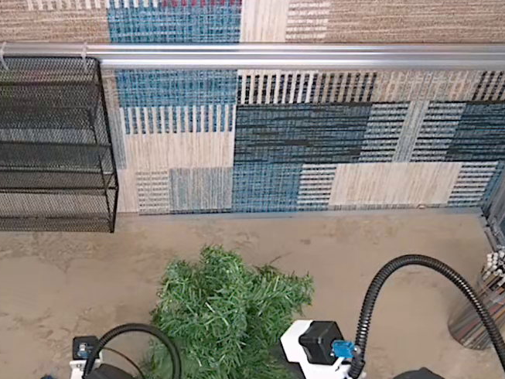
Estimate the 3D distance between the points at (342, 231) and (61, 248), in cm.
57.3
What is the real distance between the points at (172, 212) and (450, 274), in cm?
78.0
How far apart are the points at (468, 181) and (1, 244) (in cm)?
97.5
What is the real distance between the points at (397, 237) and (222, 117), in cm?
43.8
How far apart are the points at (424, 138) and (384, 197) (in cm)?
15.9
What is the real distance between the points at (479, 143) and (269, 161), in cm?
41.0
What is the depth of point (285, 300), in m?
0.713
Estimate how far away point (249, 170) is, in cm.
119.7
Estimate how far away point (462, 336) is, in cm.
102.3
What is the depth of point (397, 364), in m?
1.003
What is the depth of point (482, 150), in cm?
116.2
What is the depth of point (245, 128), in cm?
111.8
